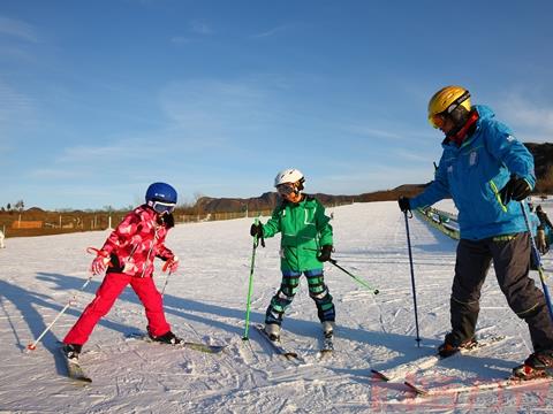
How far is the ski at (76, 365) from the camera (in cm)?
379.3
